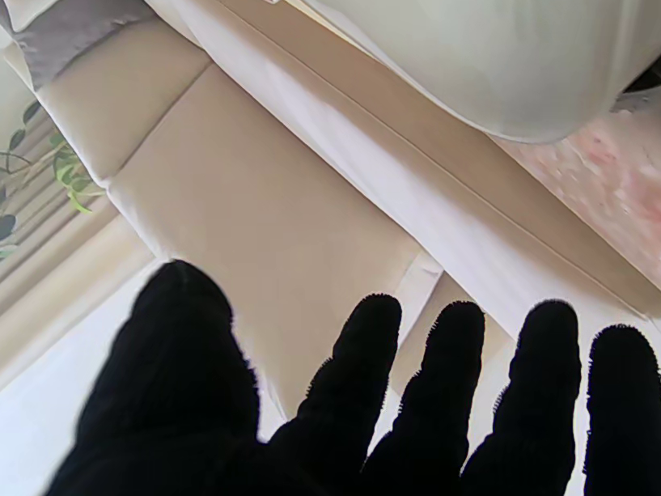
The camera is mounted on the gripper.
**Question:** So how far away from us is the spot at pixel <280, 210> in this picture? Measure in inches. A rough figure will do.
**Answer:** Estimated at 19 in.

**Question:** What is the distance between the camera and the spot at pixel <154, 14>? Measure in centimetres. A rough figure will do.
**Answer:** The camera is 65 cm from the spot at pixel <154, 14>.

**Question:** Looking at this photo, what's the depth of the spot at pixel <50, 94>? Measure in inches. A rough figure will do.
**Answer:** Approximately 27 in.

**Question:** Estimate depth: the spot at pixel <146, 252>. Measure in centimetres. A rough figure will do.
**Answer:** 58 cm, roughly.

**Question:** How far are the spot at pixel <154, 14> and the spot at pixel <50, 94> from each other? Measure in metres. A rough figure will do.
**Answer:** I get 0.19 m.

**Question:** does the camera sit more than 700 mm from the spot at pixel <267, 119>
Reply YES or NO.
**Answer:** NO

